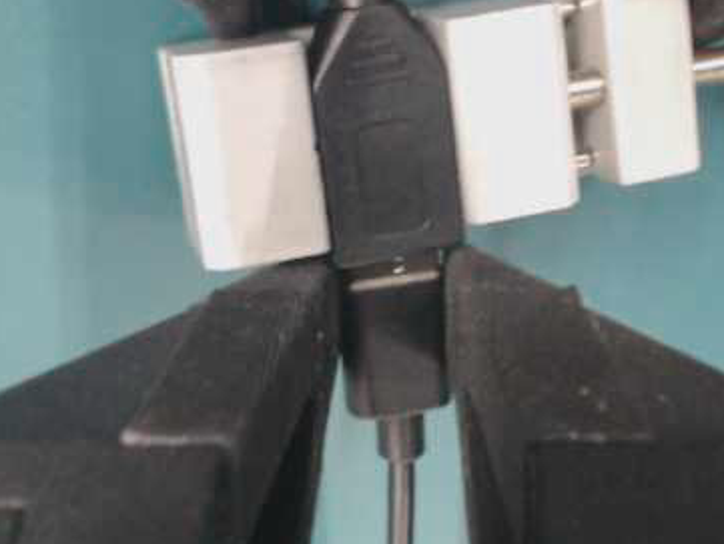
Locate the female connector and estimate the distance from the camera (inches).

(384, 135), 5.6 in

